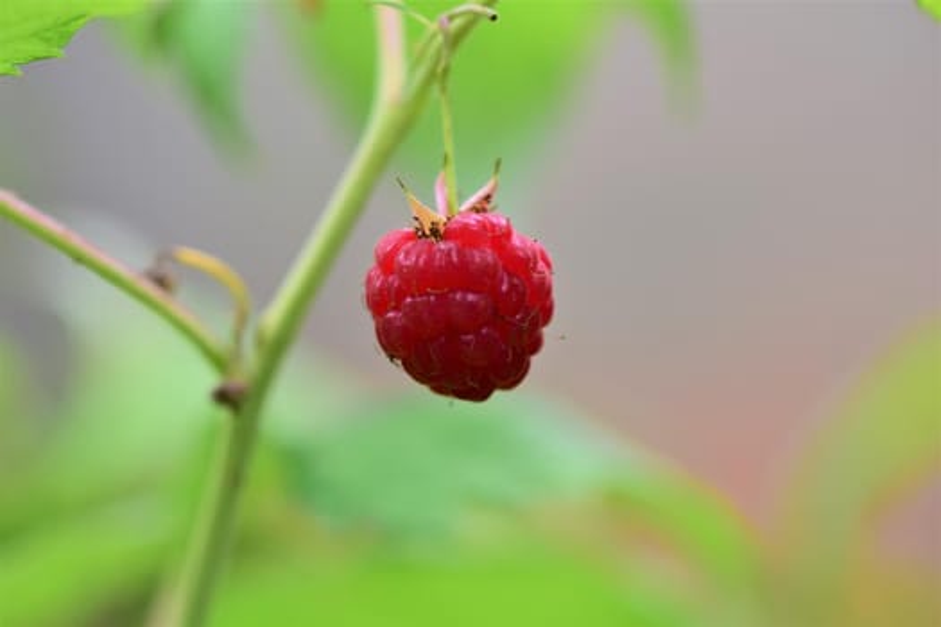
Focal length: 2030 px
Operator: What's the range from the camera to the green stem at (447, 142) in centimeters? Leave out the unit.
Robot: 17.8
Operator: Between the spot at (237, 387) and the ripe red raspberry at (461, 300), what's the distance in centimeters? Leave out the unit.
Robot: 3.3
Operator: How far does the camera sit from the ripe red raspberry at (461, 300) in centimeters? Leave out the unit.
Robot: 18.3
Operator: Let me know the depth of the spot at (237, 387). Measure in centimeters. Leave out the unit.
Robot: 20.6
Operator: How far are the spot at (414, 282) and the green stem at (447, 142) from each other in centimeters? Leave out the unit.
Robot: 1.4
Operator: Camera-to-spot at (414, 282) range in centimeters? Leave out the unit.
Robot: 18.4
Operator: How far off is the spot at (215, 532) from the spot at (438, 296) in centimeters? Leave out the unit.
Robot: 4.2
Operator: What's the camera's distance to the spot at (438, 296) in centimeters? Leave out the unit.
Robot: 18.4
